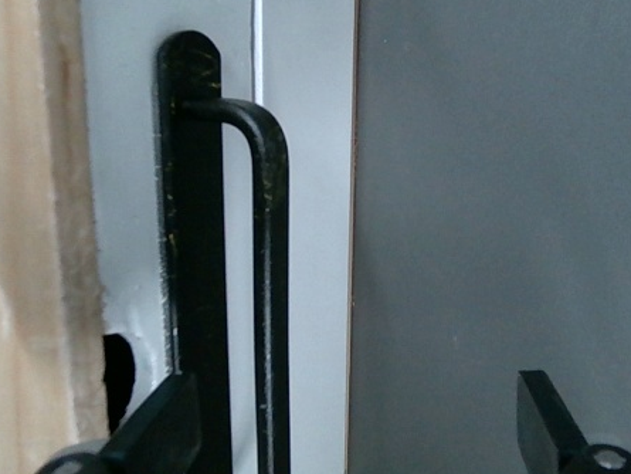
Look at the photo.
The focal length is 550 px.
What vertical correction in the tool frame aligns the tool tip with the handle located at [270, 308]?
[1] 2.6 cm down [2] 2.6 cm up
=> [2]
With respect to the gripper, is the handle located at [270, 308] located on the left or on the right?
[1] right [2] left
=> [2]
